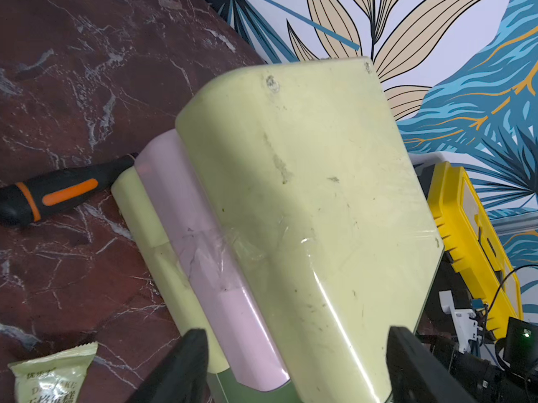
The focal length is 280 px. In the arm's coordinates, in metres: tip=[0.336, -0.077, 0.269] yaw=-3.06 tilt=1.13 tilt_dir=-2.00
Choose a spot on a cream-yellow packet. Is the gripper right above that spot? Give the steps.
Cream-yellow packet: pixel (51, 376)
Spot straight below the gripper: (96, 327)
Error right in the image ~ -0.026 m
Error up in the image ~ -0.032 m
Image right, in the arm's axes = (cos(yaw), sin(yaw)) = (cos(-3.06), sin(-3.06)) = (-0.997, -0.082)
Image up, in the arm's axes = (-sin(yaw), cos(yaw)) = (0.082, -0.997)
Move = error right * image right + error up * image up = -0.026 * (-0.997, -0.082) + (-0.032) * (0.082, -0.997) = (0.023, 0.034) m
Goal = tip + move = (0.336, -0.077) + (0.023, 0.034) = (0.359, -0.043) m
Length of the move = sqrt(0.023**2 + 0.034**2) = 0.041 m
Lined up (within 0.02 m)? 0.041 >= 0.02, so no
